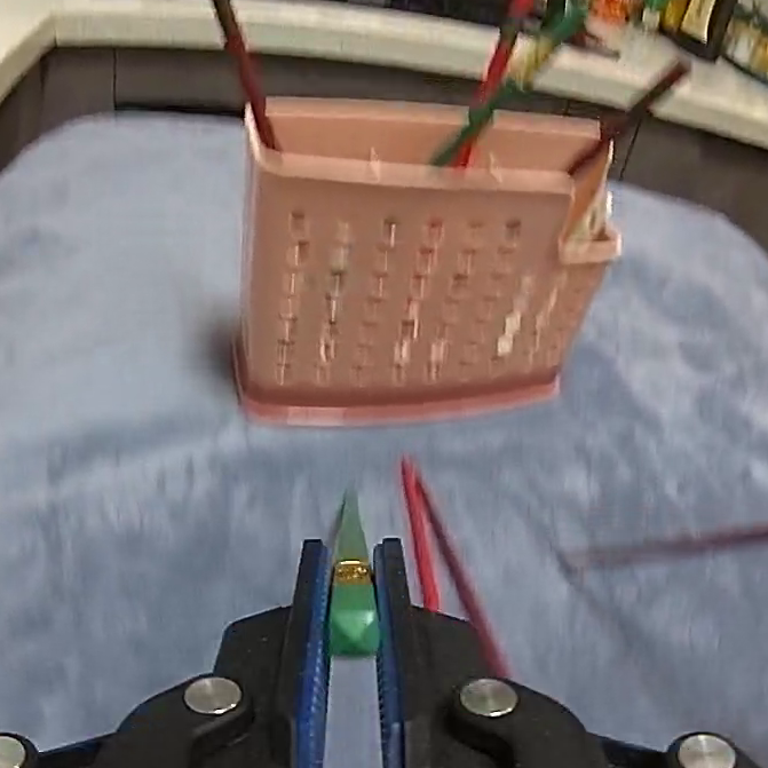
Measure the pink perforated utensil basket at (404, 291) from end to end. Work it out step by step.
Actual size ≈ 16.1 cm
Opposite edges: (423, 419), (436, 106)
Size in pixels = √((436 - 423)² + (419 - 106)²) = 313 px
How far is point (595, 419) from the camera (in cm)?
38.5
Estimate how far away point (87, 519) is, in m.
0.29
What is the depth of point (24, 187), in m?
0.50
